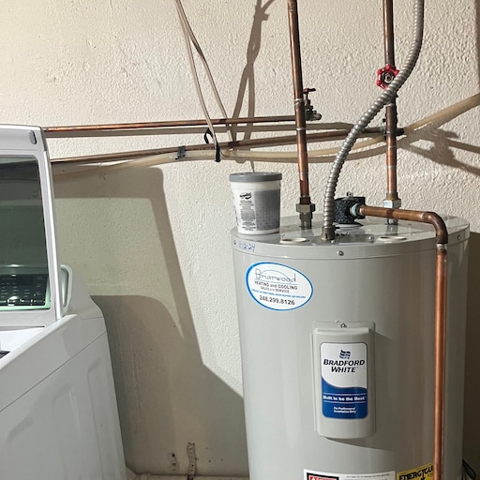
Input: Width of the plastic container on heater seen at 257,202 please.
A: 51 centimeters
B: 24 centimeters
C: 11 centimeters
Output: C: 11 centimeters
